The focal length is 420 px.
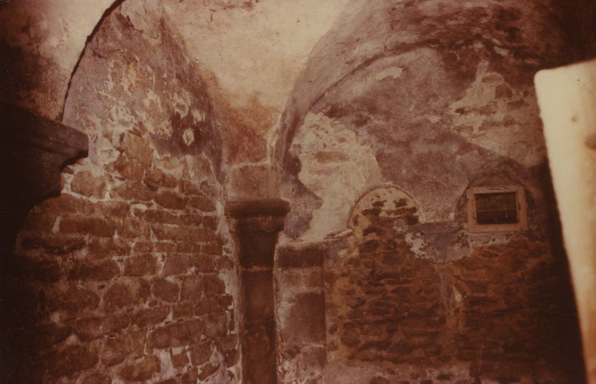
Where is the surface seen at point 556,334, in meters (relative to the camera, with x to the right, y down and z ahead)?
(2.04, 1.12, 3.30)

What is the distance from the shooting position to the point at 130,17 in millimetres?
2521

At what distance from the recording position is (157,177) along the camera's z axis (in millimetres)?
2617

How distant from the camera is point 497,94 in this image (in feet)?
12.2

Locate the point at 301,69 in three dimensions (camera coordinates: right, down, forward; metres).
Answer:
(0.03, -0.93, 3.18)

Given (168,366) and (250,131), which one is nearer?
(168,366)

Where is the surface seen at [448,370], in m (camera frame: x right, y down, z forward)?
(1.24, 1.46, 3.45)

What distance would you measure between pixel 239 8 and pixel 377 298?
2566mm

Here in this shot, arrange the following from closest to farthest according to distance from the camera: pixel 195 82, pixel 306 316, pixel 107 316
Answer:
pixel 107 316 < pixel 195 82 < pixel 306 316

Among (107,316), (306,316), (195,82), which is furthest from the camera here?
(306,316)

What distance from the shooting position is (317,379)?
3.64 meters

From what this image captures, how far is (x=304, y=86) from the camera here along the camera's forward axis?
3482mm

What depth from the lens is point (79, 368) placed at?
6.40 ft

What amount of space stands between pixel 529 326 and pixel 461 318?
51 centimetres

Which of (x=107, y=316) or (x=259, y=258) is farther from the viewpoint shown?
(x=259, y=258)

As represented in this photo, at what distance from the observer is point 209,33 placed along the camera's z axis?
2.95 m

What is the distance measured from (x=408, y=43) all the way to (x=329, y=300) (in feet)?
7.77

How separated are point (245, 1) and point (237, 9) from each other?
0.27 feet

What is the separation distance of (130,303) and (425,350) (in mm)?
2444

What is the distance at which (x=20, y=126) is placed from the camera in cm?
167

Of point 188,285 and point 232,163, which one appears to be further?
point 232,163

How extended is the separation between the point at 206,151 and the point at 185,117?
0.33 m

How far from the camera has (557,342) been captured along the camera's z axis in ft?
10.8
